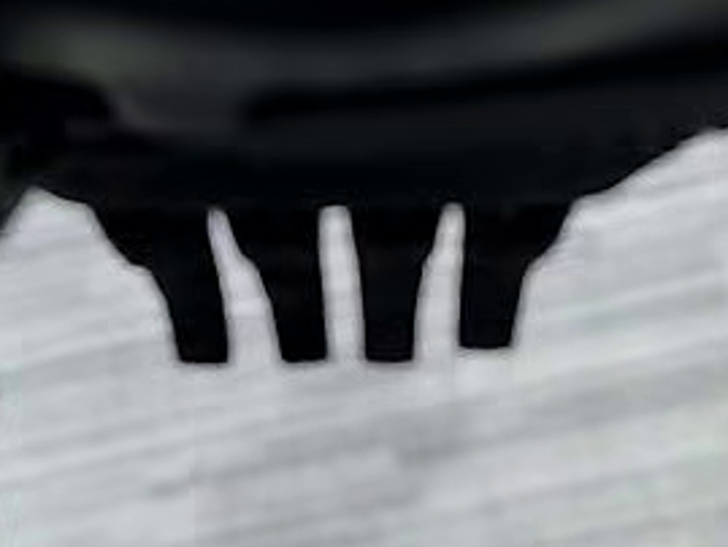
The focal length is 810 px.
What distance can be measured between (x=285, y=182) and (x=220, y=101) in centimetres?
1.8

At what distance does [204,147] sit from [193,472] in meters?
0.619

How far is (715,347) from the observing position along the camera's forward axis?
61.3 cm

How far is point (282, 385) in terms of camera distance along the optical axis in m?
0.663

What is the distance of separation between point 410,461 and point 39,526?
320mm

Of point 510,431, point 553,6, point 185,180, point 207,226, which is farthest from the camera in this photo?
point 510,431

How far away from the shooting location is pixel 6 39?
5.8 centimetres

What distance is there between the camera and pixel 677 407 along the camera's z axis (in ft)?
1.977

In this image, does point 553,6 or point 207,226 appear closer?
point 553,6

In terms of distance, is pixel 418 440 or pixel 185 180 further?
pixel 418 440

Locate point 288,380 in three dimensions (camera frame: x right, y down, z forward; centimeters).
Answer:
(-6.3, 8.9, 66.4)

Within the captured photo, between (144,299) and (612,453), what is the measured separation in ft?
1.348

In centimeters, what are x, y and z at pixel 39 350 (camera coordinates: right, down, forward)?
(-28.9, 7.0, 72.2)

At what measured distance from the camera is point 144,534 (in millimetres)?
644

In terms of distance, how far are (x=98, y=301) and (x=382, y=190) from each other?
0.684 m

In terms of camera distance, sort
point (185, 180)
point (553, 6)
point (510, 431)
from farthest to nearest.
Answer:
point (510, 431) > point (185, 180) > point (553, 6)

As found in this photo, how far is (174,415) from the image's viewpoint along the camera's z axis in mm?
673

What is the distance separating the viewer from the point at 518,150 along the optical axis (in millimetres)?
71

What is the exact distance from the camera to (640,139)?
6.9 cm

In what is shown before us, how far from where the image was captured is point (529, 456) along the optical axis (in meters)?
0.608

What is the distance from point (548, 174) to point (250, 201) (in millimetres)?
31

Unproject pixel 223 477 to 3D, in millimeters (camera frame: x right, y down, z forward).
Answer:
(-115, 167, 646)

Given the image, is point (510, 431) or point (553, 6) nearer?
point (553, 6)
